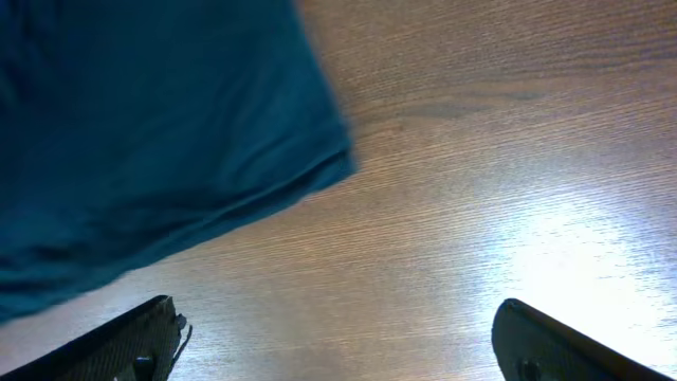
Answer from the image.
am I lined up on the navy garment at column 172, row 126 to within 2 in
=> no
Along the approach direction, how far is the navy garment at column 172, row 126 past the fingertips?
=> approximately 21.9 cm
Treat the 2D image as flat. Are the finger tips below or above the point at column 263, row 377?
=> above
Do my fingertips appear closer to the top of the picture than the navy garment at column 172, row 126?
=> no
